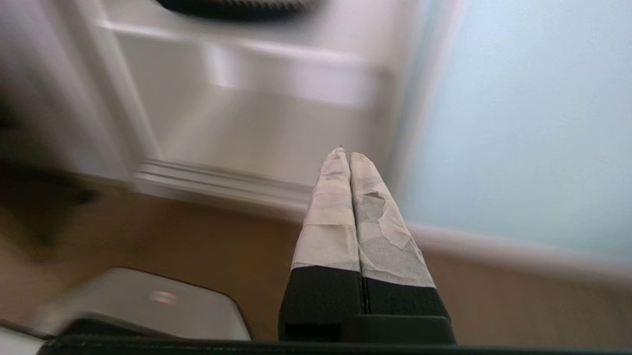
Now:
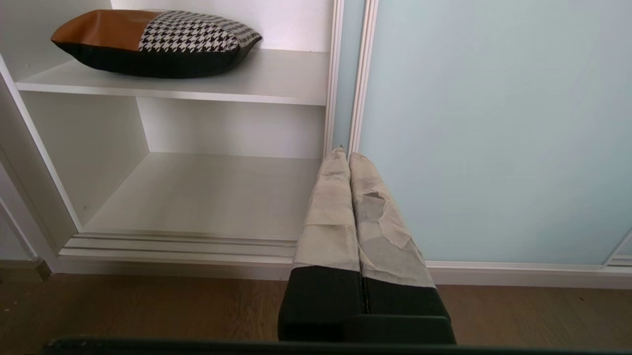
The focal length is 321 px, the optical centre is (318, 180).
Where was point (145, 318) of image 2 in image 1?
[209, 244]
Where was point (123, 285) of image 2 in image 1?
[191, 212]
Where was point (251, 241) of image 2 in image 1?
[304, 190]
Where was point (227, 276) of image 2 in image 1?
[279, 218]
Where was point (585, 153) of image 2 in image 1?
out of view
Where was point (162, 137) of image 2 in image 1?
[229, 73]
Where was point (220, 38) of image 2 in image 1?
out of view
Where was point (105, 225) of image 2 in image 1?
[177, 156]
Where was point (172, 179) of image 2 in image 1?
[236, 117]
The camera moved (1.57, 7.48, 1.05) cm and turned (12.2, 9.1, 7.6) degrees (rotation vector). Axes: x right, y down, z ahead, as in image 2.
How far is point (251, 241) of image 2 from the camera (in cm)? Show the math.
Match in image 1: (304, 190)
Lens distortion: small
Without the rotation = (304, 190) rotated by (-12.2, -9.1, -7.6) degrees = (257, 266)
Shift in y = 266 − 241 = 25 px
Pixels from centre = 266 − 180 = 86 px
Depth = (focal length × move down − pixels from centre × move ahead) ÷ shift = (321 × 7.48 − 86 × 1.05) ÷ 25 = (2401.08 − 90.3) ÷ 25 = 2310.78 ÷ 25 = 92.4 cm
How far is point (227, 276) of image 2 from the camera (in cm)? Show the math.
Match in image 1: (279, 218)
Lens distortion: small
Without the rotation = (279, 218) rotated by (-12.2, -9.1, -7.6) degrees = (233, 302)
Shift in y = 302 − 276 = 26 px
Pixels from centre = 302 − 180 = 122 px
Depth = (focal length × move down − pixels from centre × move ahead) ÷ shift = (321 × 7.48 − 122 × 1.05) ÷ 26 = (2401.08 − 128.1) ÷ 26 = 2272.98 ÷ 26 = 87.4 cm
